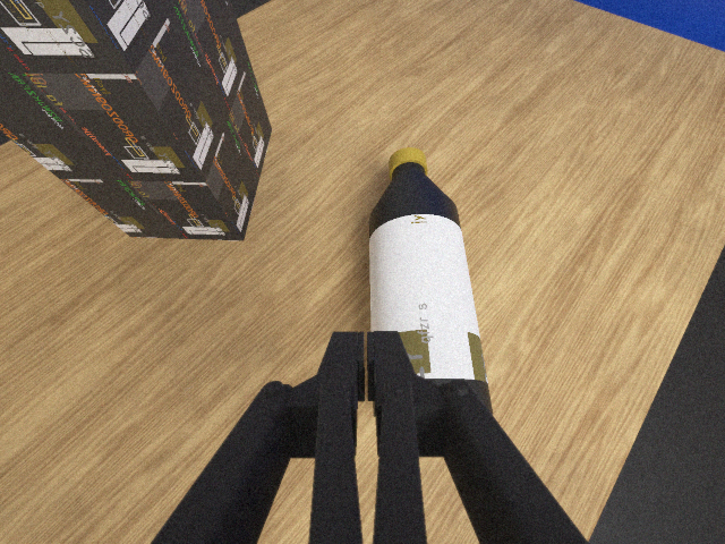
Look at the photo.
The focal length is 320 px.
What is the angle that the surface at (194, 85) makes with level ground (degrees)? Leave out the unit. 90
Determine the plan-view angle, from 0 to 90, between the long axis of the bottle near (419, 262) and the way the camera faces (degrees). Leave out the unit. 2
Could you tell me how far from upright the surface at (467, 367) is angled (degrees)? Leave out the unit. 61
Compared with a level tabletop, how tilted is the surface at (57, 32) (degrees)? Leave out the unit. 90
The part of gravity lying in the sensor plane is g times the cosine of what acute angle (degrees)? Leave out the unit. 63
